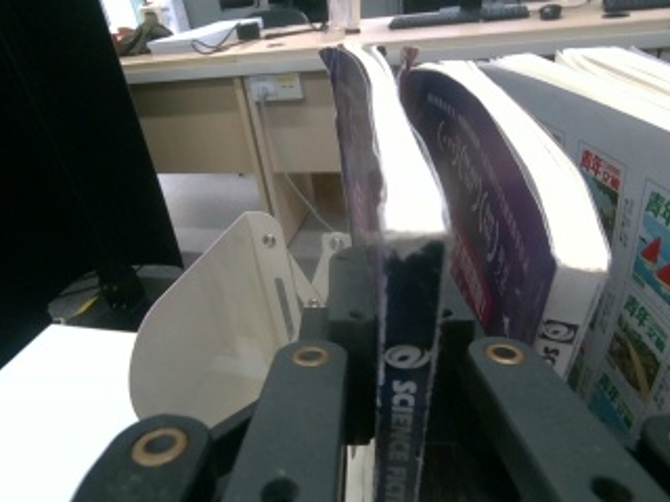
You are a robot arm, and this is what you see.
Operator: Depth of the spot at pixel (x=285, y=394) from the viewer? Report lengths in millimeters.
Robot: It's 62 mm away.
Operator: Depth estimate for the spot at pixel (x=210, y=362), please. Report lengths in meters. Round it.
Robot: It's about 0.28 m away.
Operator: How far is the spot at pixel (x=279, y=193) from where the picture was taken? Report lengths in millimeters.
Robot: I'd say 1718 mm.
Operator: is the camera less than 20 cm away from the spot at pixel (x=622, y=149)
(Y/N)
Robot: Y
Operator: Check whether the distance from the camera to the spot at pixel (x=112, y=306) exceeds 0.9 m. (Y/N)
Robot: Y
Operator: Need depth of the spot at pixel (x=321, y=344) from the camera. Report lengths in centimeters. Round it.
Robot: Roughly 7 cm from the viewpoint.
